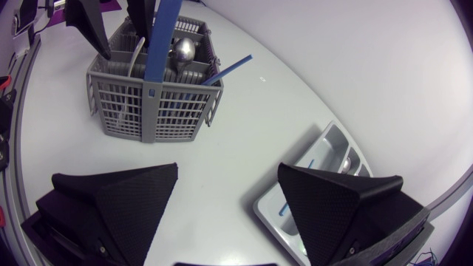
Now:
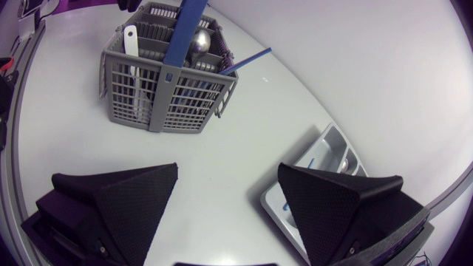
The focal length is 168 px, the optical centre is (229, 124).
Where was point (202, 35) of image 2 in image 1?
[186, 42]
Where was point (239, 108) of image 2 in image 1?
[234, 111]
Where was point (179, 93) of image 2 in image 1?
[165, 106]
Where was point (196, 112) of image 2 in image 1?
[185, 122]
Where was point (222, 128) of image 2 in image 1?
[215, 134]
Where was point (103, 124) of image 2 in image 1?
[98, 137]
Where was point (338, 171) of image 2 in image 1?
[339, 170]
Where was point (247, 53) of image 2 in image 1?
[244, 52]
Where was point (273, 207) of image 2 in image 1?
[267, 215]
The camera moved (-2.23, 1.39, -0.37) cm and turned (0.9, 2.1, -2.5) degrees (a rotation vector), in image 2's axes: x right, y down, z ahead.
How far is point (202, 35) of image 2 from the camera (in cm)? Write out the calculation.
Match in image 1: (186, 42)
Lens distortion: too large to triangulate
Depth ≈ 18.9 cm
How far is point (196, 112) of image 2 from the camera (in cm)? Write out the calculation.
Match in image 1: (185, 122)
Lens distortion: small
With the camera's turn undone = (185, 122) rotated by (-0.9, -2.1, 2.5) degrees = (178, 123)
Shift in x = 178 - 196 = -18 px
Pixels from centre = 178 - 229 = -51 px
Depth = (focal length · move right - pixels from centre · move ahead) / shift = (168 · (-2.23) - (-51) · (-0.37)) / (-18) = (-374.64 - 18.87) / (-18) = -393.51 / (-18) = 21.9 cm
